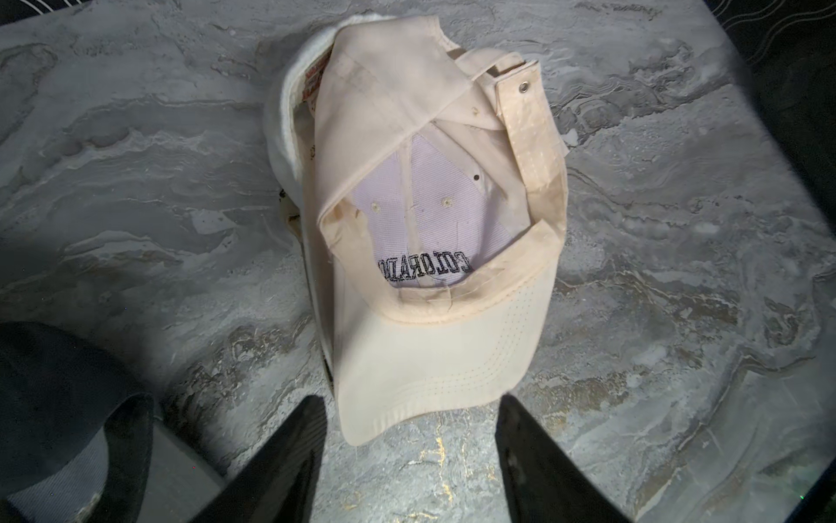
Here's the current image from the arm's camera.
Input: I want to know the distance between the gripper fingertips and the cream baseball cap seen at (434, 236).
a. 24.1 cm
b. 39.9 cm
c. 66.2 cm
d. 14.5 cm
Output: d
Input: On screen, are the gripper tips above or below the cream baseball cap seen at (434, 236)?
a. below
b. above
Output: a
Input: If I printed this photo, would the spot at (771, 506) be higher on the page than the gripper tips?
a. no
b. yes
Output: a
